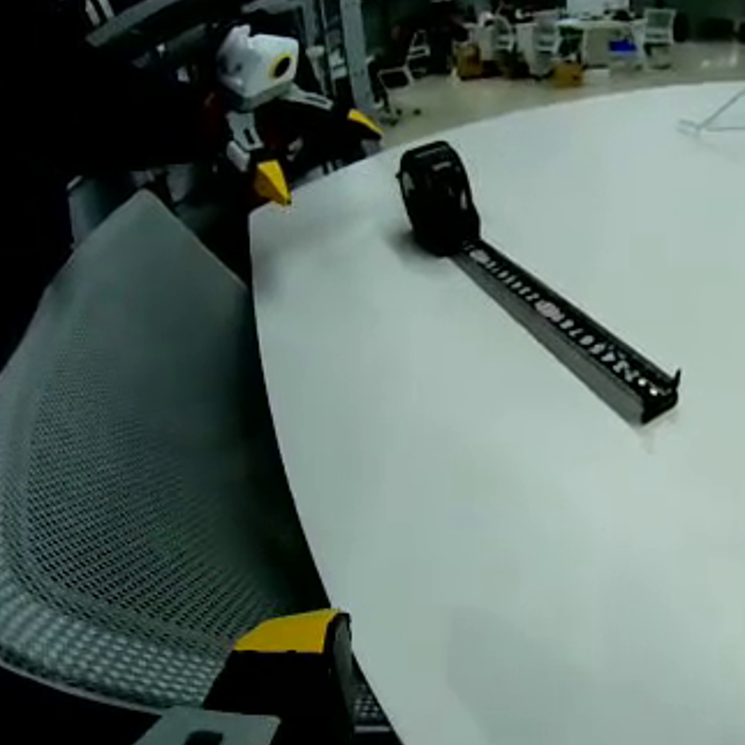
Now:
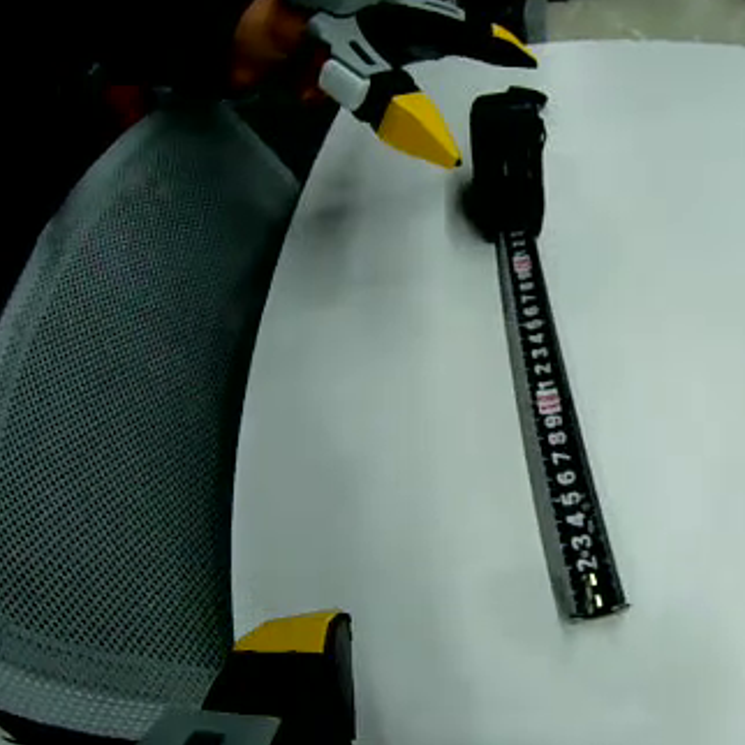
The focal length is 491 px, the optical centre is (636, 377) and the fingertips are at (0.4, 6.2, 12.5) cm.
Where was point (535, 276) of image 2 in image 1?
[495, 257]
